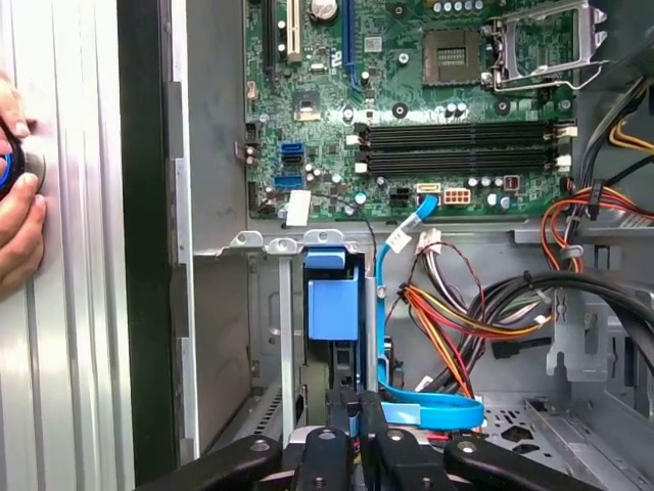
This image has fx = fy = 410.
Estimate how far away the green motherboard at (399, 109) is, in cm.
30.7
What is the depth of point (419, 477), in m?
0.09
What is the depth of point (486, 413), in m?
0.31
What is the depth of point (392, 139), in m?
0.30
